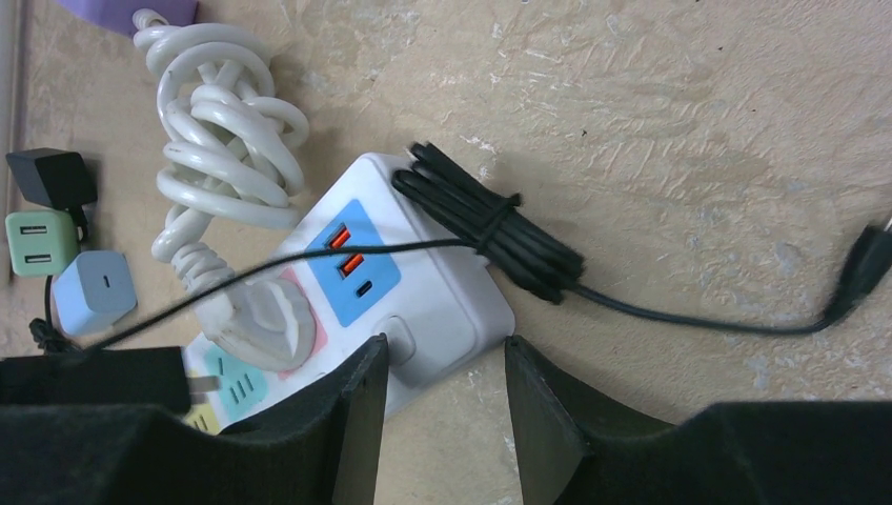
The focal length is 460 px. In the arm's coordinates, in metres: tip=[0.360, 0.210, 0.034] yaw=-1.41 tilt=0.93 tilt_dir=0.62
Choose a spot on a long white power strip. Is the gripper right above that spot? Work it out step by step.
Long white power strip: at (422, 297)
Spot straight below the gripper: (448, 339)
Error right in the image ≈ -0.005 m
Error up in the image ≈ 0.014 m
Image right, in the arm's axes = (cos(yaw), sin(yaw)) = (cos(-1.41), sin(-1.41)) = (0.160, -0.987)
Image up, in the arm's axes = (-sin(yaw), cos(yaw)) = (0.987, 0.160)
Move = error right × image right + error up × image up = -0.005 × (0.160, -0.987) + 0.014 × (0.987, 0.160) = (0.013, 0.007) m
Goal = tip + move = (0.360, 0.210) + (0.013, 0.007) = (0.373, 0.217) m
Distance to move = √(0.013² + 0.007²) = 0.015 m
Lined up (within 0.02 m)? 0.015 < 0.02, so yes
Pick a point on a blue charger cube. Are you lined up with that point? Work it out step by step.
Blue charger cube: at (94, 294)
Spot straight below the gripper: (448, 339)
Error right in the image ≈ -0.253 m
Error up in the image ≈ 0.003 m
Image right, in the arm's axes = (cos(yaw), sin(yaw)) = (cos(-1.41), sin(-1.41)) = (0.160, -0.987)
Image up, in the arm's axes = (-sin(yaw), cos(yaw)) = (0.987, 0.160)
Move = error right × image right + error up × image up = -0.253 × (0.160, -0.987) + 0.003 × (0.987, 0.160) = (-0.038, 0.250) m
Goal = tip + move = (0.360, 0.210) + (-0.038, 0.250) = (0.322, 0.460) m
Distance to move = √((-0.038)² + 0.250²) = 0.253 m
Lined up (within 0.02 m)? 0.253 ≥ 0.02, so no
